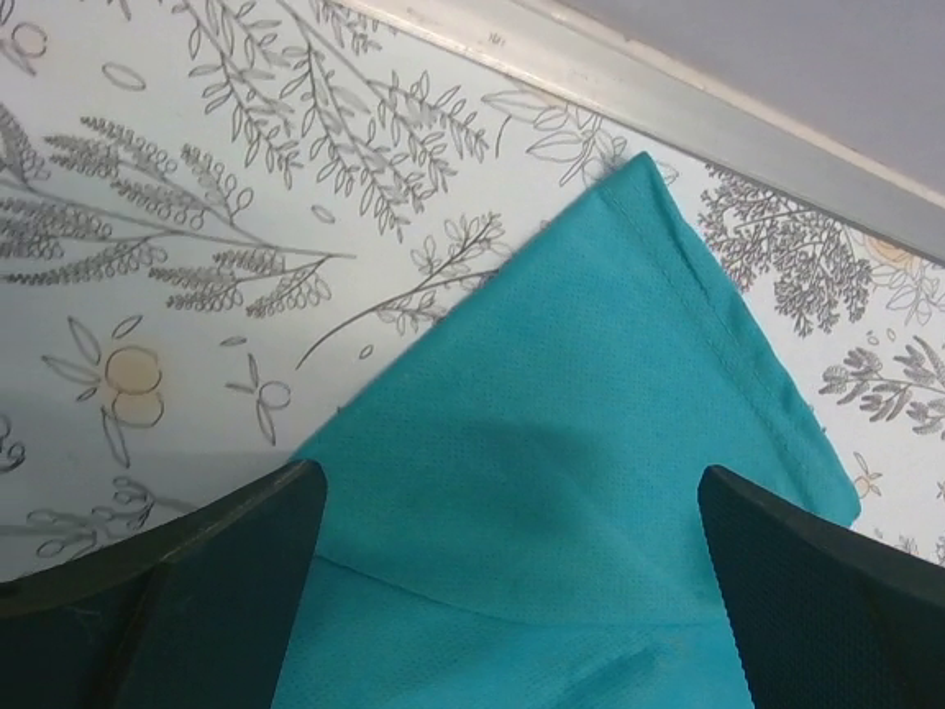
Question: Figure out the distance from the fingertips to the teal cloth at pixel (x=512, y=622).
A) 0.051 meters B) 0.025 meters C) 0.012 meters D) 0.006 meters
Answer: A

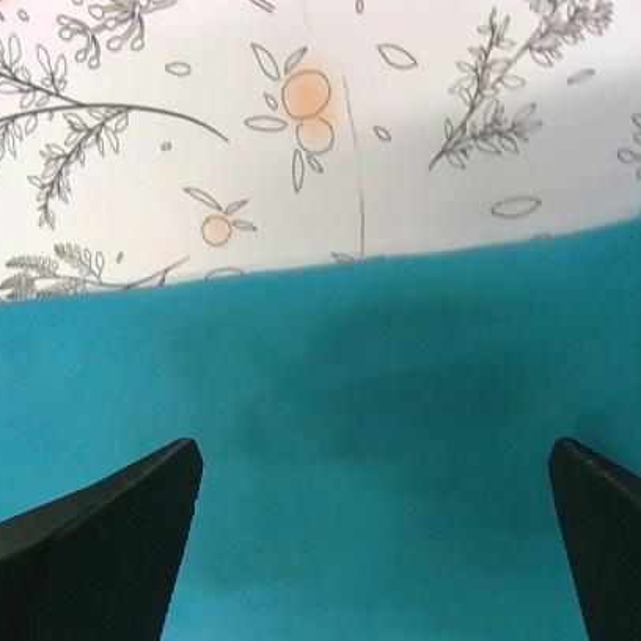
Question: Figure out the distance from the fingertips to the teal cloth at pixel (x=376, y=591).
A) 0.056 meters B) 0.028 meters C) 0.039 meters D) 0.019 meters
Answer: A

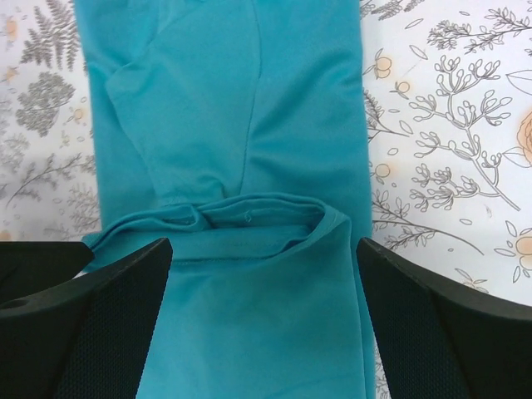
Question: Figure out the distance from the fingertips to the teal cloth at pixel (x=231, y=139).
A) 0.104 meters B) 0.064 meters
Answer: A

